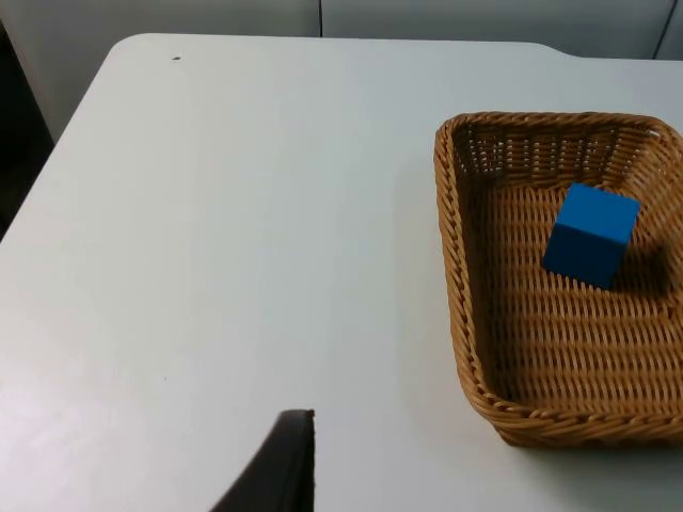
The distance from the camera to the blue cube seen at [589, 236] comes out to 47 cm.
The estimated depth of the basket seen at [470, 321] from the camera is 42 cm.
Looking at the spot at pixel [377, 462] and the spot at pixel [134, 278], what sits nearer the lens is the spot at pixel [377, 462].
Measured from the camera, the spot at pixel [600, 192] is 49 cm away.
